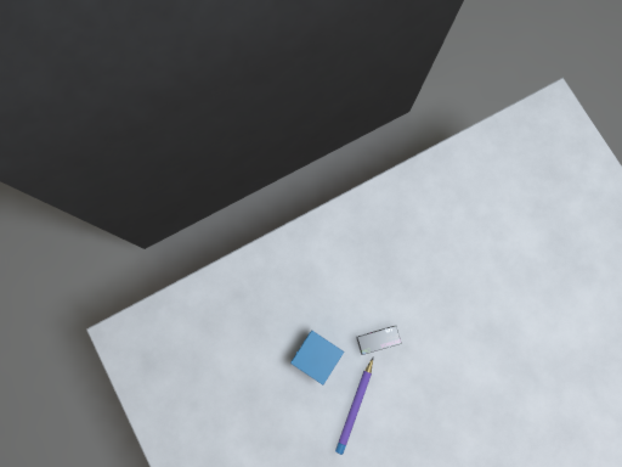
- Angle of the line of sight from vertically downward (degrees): 10°
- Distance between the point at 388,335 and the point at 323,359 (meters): 0.100 m
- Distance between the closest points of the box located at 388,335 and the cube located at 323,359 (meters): 0.024 m
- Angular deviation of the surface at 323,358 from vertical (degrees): 90°
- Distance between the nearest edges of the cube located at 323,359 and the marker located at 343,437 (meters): 0.040 m
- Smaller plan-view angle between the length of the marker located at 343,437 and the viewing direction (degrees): 18°
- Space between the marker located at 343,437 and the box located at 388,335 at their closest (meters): 0.006 m
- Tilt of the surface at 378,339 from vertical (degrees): 89°
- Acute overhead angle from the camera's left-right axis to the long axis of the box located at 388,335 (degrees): 16°
